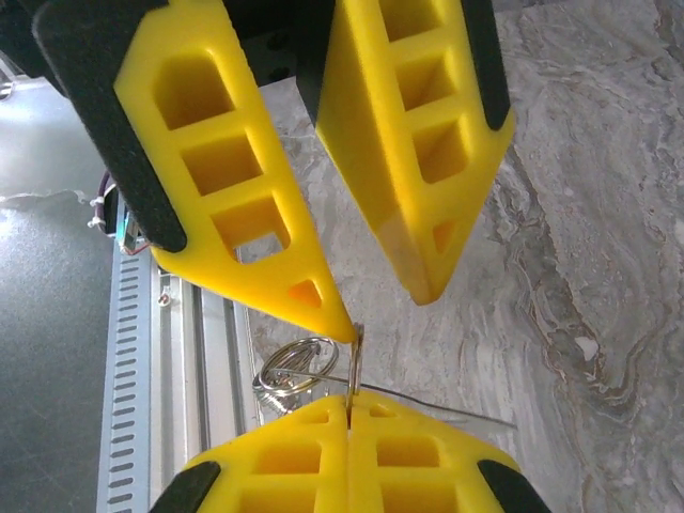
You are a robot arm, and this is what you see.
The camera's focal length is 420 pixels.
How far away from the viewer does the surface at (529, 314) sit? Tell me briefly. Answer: 0.385 m, roughly.
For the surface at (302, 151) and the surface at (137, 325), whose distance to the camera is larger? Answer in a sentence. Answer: It would be the surface at (302, 151).
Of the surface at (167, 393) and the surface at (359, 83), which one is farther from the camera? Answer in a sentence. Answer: The surface at (167, 393) is the more distant one.
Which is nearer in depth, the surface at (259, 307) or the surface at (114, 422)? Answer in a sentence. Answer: The surface at (259, 307) is closer.
